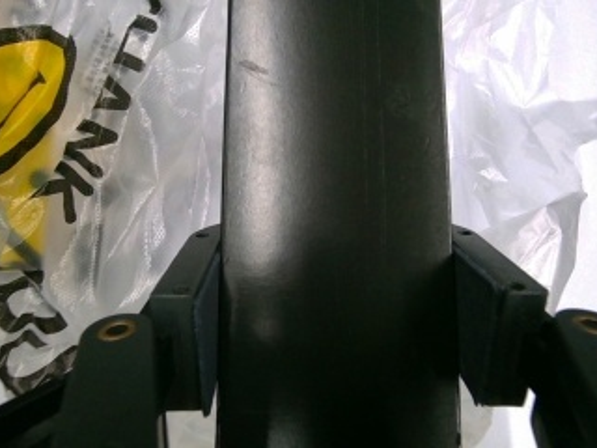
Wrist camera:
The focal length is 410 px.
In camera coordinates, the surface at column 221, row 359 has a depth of 8.0 cm.
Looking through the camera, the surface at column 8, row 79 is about 18.0 cm away.
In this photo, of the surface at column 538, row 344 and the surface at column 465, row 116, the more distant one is the surface at column 465, row 116.
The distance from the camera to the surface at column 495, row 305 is 6.9 cm.
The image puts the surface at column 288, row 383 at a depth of 7.9 cm.
